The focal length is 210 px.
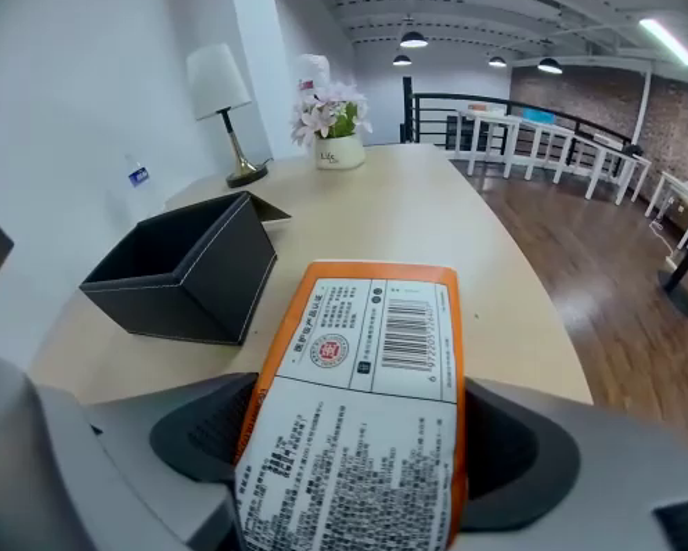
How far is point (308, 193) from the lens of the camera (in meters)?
0.405

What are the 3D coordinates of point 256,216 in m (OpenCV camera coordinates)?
(-0.097, -0.065, 0.219)

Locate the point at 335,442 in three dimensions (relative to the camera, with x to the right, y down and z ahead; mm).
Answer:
(-4, 57, 60)

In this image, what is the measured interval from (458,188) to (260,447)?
16.86 inches

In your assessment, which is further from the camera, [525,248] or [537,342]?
[525,248]

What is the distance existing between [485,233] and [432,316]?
215 millimetres

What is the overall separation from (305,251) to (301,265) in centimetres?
2.6

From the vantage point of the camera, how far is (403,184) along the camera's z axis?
370mm

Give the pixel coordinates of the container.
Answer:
[187, 285]

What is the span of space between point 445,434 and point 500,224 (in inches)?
11.41

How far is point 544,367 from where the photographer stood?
4.40 inches

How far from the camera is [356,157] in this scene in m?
0.472

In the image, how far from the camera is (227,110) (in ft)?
1.371

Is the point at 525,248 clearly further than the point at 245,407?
Yes

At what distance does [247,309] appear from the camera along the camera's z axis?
194mm

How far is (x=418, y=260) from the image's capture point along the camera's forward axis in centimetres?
21.8

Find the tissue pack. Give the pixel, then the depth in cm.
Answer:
[370,339], 8.9 cm

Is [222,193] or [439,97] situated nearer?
[222,193]

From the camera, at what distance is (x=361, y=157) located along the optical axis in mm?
488
